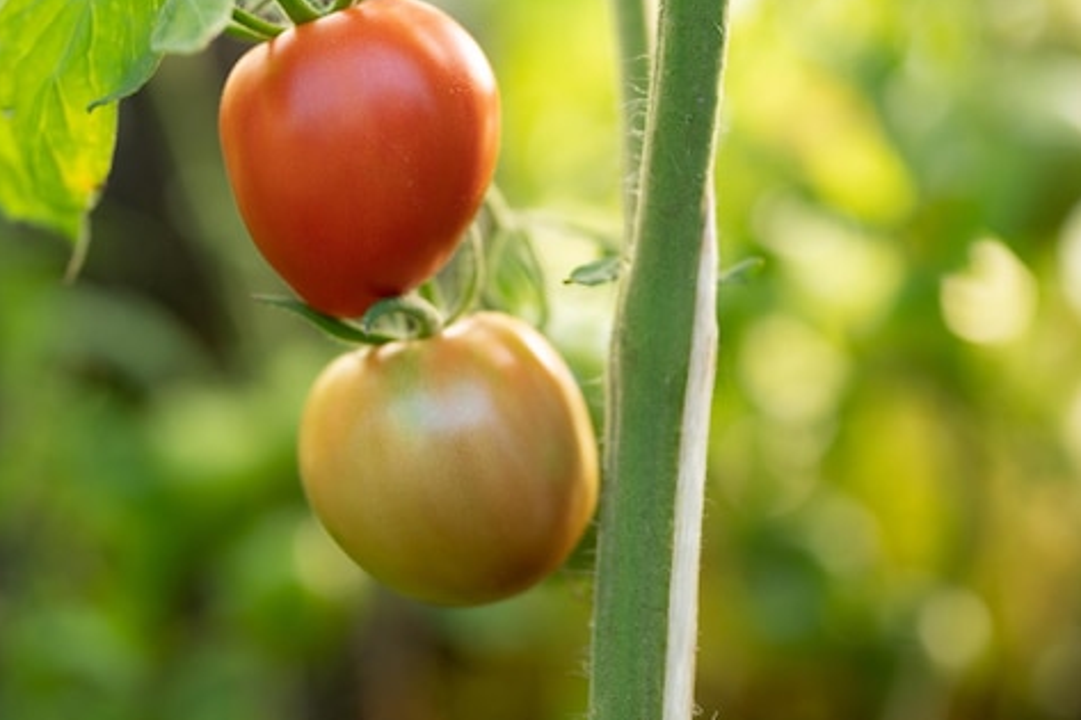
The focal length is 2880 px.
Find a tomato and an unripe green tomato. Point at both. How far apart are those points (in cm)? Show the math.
Tomato: pixel (362, 149), depth ≈ 54.4 cm
Unripe green tomato: pixel (453, 460), depth ≈ 56.8 cm
Offset in the image plane ≈ 6.3 cm
Depth offset = 56.8 - 54.4 = 2.4 cm
Total distance = sqrt(offset in the image plane^2 + depth offset^2) = sqrt(6.3^2 + 2.4^2) = 6.7 cm
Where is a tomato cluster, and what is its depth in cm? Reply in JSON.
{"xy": [371, 234], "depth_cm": 54.6}
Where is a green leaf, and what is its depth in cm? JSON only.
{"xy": [83, 14], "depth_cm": 54.1}
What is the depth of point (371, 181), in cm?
54.4
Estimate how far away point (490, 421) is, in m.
0.57
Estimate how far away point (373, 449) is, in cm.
56.9
